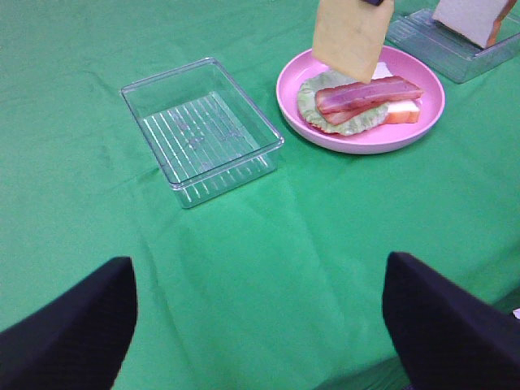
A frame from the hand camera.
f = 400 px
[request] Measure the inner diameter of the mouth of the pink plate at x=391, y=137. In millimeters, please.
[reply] 200
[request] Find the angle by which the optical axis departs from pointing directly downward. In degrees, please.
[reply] 38
